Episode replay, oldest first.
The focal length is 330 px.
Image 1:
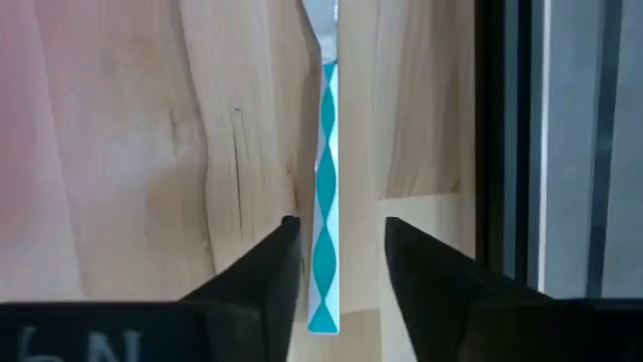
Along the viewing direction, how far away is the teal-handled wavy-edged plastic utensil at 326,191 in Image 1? It's 5.7 in away.
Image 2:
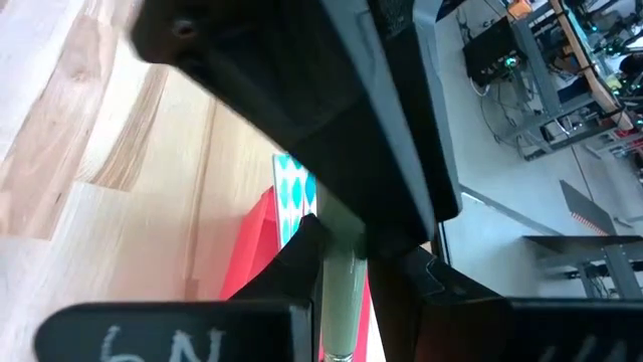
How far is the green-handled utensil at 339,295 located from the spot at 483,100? I get 137.1 in.
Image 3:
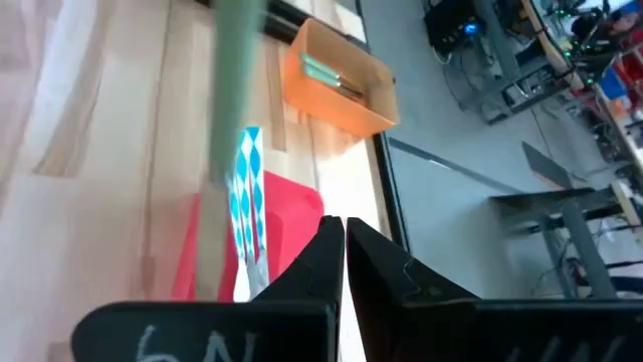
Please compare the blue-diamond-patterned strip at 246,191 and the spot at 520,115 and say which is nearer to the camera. It looks like the blue-diamond-patterned strip at 246,191 is nearer.
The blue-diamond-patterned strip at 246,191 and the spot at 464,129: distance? roughly 117.3 in
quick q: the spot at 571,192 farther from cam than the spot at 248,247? yes
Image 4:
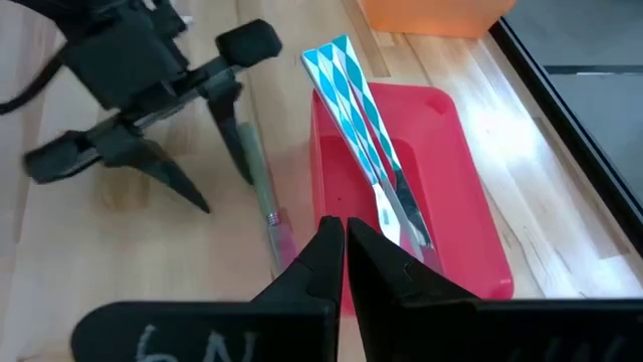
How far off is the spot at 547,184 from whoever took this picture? Somewhere near 13.6 in.
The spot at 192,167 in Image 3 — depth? Approximately 13.9 in.
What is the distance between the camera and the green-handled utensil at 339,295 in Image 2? It's 4.3 in away.
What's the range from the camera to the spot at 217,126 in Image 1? It's roughly 5.6 in from the lens.
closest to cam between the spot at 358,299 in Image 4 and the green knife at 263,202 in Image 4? Closer: the spot at 358,299 in Image 4
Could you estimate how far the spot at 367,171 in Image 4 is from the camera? 10.3 in or so.
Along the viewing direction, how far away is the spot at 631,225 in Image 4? 13.0 in, roughly.
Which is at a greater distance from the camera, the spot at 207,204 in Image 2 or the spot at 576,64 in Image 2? That would be the spot at 576,64 in Image 2.
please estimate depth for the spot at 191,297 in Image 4 Roughly 9.3 in.
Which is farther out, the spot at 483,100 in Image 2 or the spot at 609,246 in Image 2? The spot at 483,100 in Image 2 sits farther back.
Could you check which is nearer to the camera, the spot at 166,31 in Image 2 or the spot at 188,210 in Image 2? That's the spot at 166,31 in Image 2.
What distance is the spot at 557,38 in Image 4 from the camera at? About 78.6 in from the camera.
